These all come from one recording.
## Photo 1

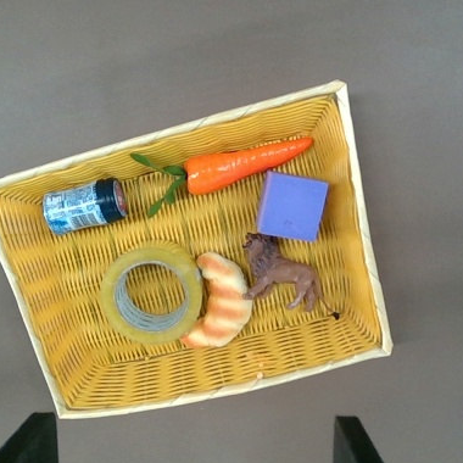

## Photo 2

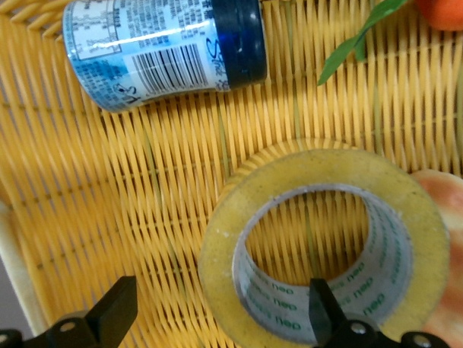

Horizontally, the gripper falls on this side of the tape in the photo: left
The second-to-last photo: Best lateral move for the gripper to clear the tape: right.
